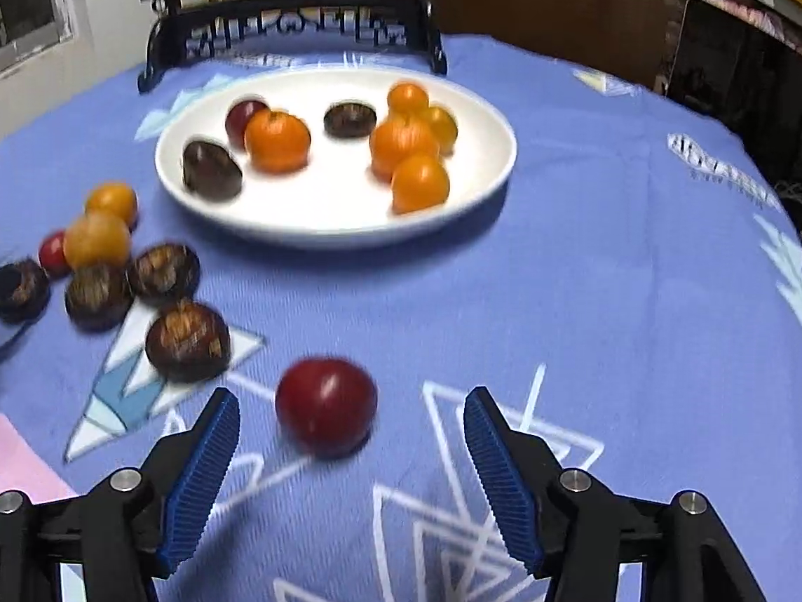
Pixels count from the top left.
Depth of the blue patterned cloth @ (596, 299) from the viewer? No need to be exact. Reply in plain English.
That's 215 mm.
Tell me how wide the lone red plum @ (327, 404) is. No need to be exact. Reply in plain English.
I'd put it at 37 mm.
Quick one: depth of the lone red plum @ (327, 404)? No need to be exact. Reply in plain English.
Somewhere near 145 mm.
